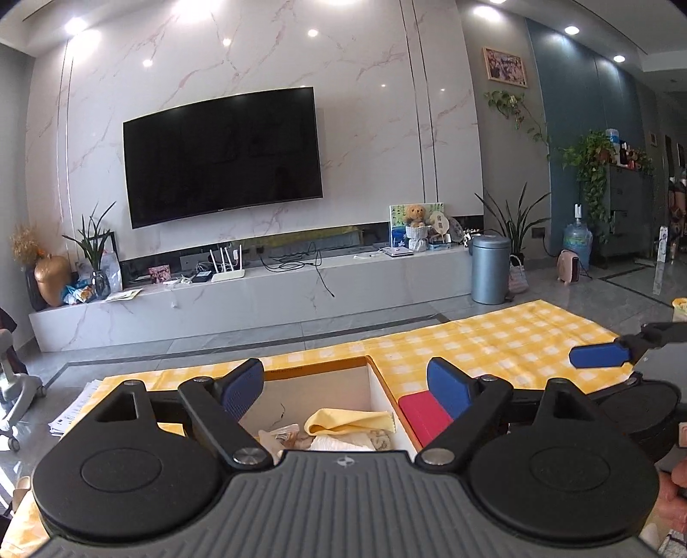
The distance between the lens and the spot at (333, 68) is 5.2 feet.
Measured point to point, the spot at (98, 111) and the spot at (334, 174) are 5.3 feet apart.
The actual distance between the spot at (333, 68) and the spot at (331, 245) is close to 3.6 feet.
In this image, the depth of the spot at (458, 266) is roughly 6.0 feet.
A string stretched from the spot at (349, 32) to the spot at (458, 266) would measure 5.3 feet.
